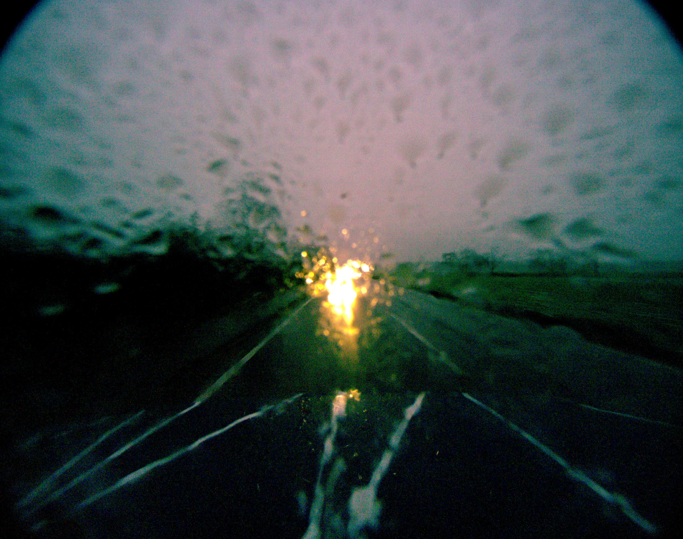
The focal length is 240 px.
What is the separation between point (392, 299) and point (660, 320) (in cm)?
1404

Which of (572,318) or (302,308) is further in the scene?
(572,318)

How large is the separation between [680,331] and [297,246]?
56.6 m

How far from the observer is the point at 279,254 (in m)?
31.0

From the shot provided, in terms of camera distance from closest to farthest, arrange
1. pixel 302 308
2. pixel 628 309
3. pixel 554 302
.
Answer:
pixel 302 308
pixel 628 309
pixel 554 302

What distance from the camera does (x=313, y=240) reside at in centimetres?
5916

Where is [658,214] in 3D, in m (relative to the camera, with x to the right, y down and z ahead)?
(2.04, -0.38, 1.55)

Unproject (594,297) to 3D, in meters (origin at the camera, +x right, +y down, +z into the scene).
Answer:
(24.62, 2.42, 23.45)

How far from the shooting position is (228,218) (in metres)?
27.6

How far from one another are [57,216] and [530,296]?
1882 inches

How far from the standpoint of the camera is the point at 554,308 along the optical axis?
16427mm

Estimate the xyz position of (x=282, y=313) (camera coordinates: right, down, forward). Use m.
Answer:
(-2.46, 1.72, 9.86)

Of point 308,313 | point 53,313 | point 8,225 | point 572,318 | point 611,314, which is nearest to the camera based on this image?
point 53,313

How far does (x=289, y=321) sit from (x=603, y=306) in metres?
22.8

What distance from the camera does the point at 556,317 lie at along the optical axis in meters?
13.1

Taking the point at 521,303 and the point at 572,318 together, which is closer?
the point at 572,318

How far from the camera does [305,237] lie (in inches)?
2317

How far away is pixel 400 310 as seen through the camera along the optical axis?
31.1ft

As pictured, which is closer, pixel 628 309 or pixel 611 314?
pixel 611 314

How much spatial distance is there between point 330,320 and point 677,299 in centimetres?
3459

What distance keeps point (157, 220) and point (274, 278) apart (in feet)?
107

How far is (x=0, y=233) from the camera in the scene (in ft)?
78.5

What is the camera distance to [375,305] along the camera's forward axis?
11.1 meters
